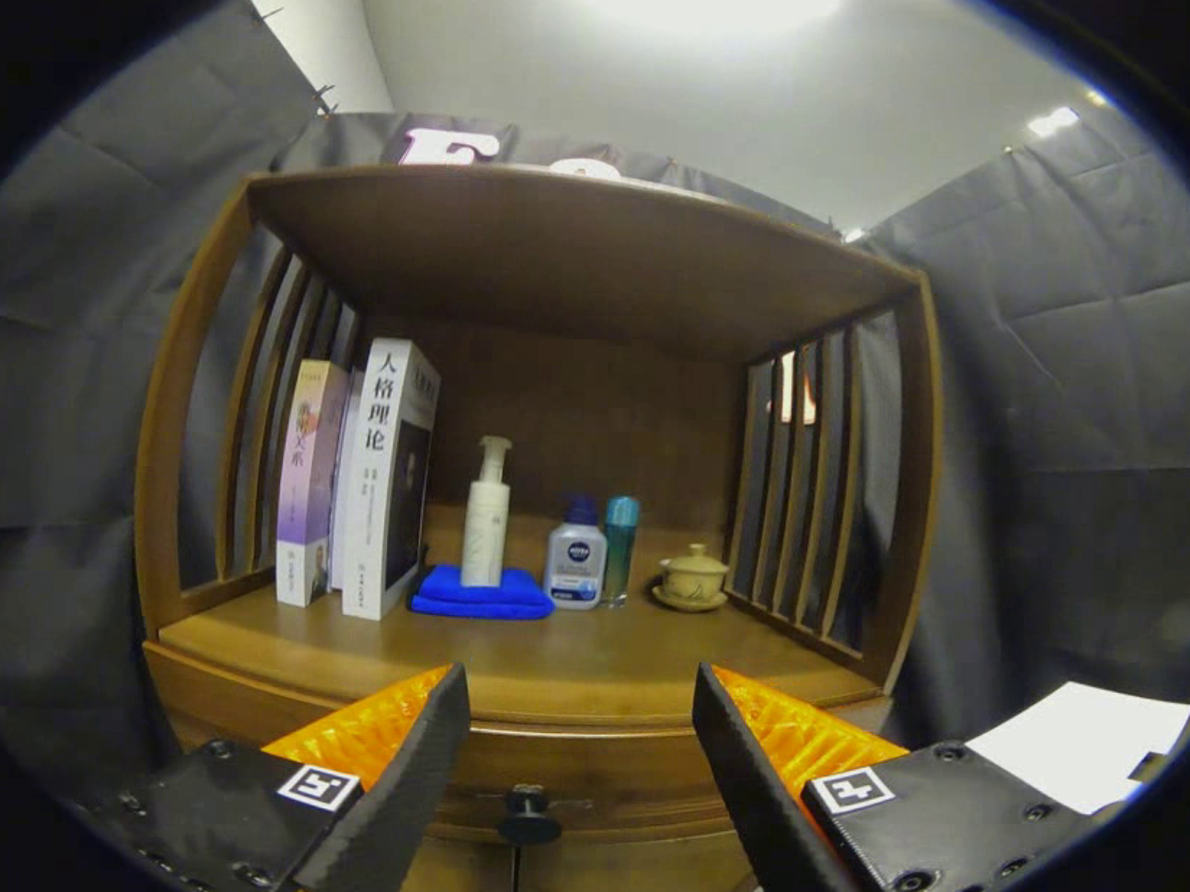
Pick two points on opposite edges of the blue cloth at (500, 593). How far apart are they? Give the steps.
Actual size ≈ 12.1 cm
Edge pixels: (418, 588), (548, 597)
Apparent size = √((548 - 418)² + (597 - 588)²) = 130 px
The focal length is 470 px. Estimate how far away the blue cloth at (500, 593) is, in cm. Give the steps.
Distance = focal length · actual size / apparent size = 470 · 12.1 / 130 = 43.7 cm
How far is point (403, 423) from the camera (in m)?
0.383
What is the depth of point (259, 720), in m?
0.200
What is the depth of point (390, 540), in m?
0.375
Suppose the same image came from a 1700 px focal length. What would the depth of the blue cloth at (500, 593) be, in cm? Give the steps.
Distance = focal length · actual size / apparent size = 1700 · 12.1 / 130 = 158.2 cm
